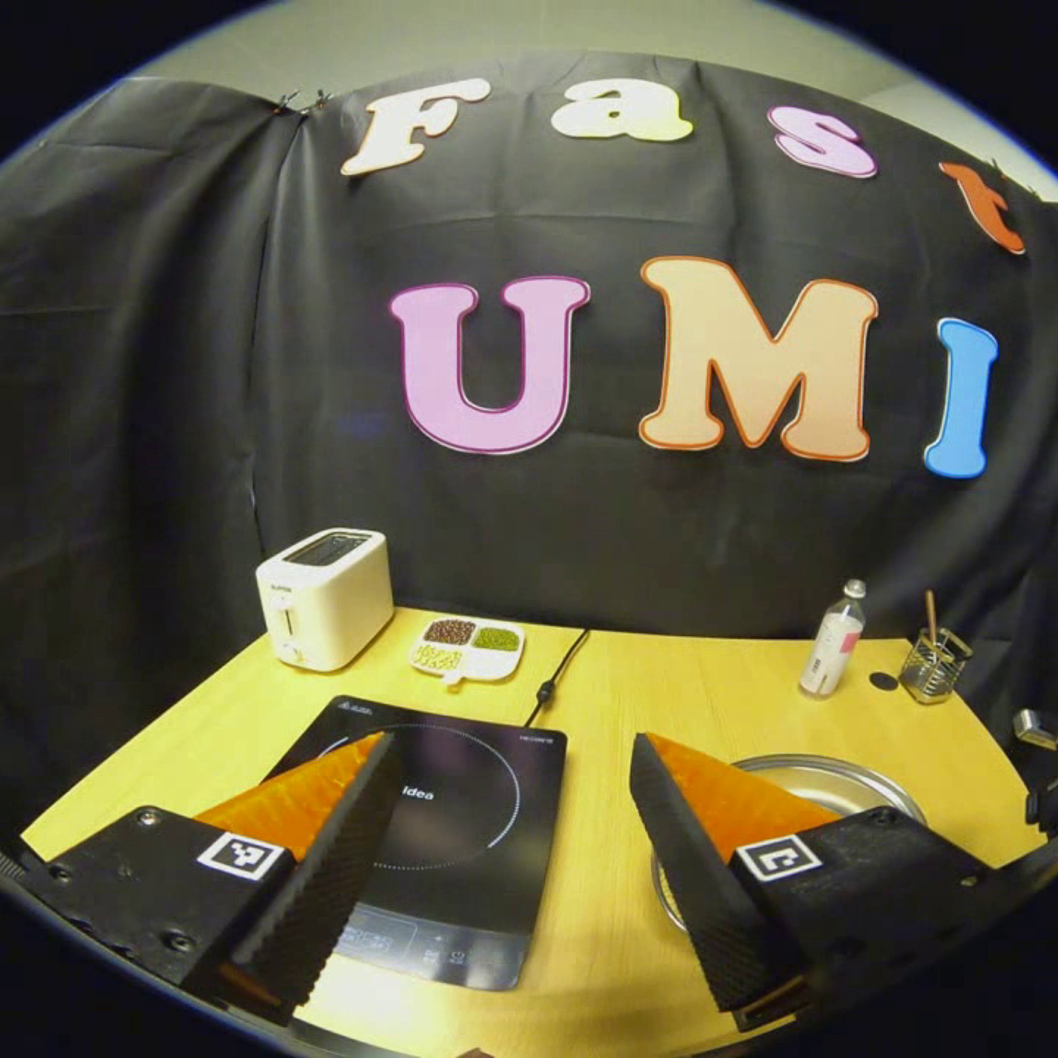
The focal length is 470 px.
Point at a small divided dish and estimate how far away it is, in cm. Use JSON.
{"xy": [468, 650], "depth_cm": 64.7}
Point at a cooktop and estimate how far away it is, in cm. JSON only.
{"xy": [444, 823], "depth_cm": 31.6}
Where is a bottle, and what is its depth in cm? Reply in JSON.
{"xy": [830, 642], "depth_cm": 49.4}
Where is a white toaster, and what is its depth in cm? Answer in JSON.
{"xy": [324, 594], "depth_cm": 54.4}
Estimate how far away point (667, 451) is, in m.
0.605
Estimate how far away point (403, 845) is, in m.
0.288
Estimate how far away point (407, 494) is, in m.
0.721
